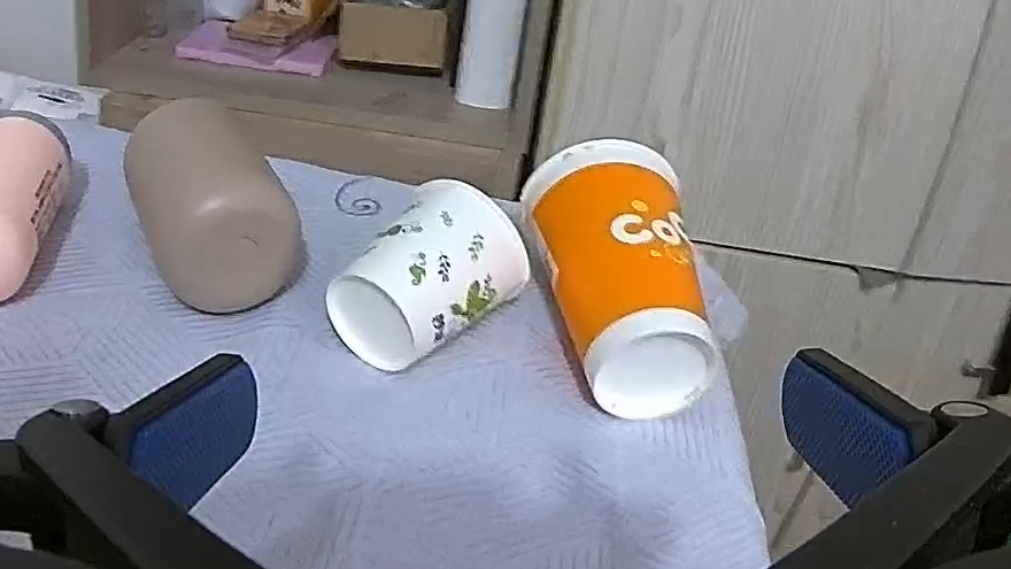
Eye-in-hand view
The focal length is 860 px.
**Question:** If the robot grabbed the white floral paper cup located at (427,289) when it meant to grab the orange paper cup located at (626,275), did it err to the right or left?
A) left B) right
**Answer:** A

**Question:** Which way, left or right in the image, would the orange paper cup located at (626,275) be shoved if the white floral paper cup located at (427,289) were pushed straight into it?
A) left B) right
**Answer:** B

